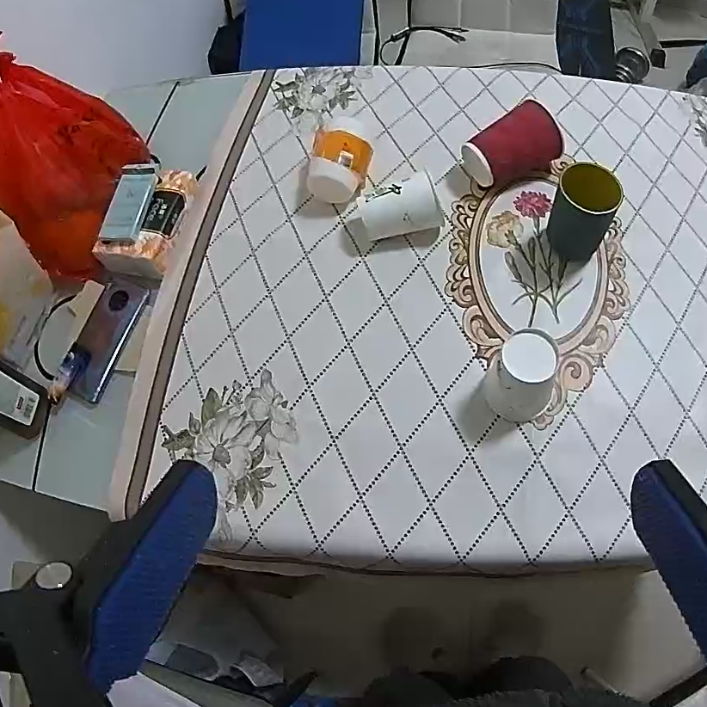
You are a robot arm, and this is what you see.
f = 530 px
Q1. Imagine someone sliding the dark green cup seen at (587, 202) over to the red plastic bag seen at (46, 148). Right or left, in the image? Answer in JSON.
A1. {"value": "left"}

Q2. To head to the white cup seen at (519, 381), should the dark green cup seen at (587, 202) move down or up in the image? Answer in JSON.
A2. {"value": "down"}

Q3. In the wrist camera image, does the dark green cup seen at (587, 202) need to be moved right or left to be at the orange-and-white cup seen at (342, 148)? Answer in JSON.
A3. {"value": "left"}

Q4. Someone wants to drag the white cup seen at (519, 381) to the orange-and-white cup seen at (342, 148). Do they drag it right or left in the picture? Answer in JSON.
A4. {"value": "left"}

Q5. is a 10 centimetres opening between the fingers too small for the orange-and-white cup seen at (342, 148)? Answer in JSON.
A5. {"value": false}

Q6. Is the dark green cup seen at (587, 202) thinner than 8.5 centimetres in width? Answer in JSON.
A6. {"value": true}

Q7. Toward the orange-and-white cup seen at (342, 148), does the white cup seen at (519, 381) need to move up or down in the image? Answer in JSON.
A7. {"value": "up"}

Q8. Direction in the image for moving the white cup seen at (519, 381) to the red plastic bag seen at (46, 148)? Answer up or down. Answer in JSON.
A8. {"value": "up"}

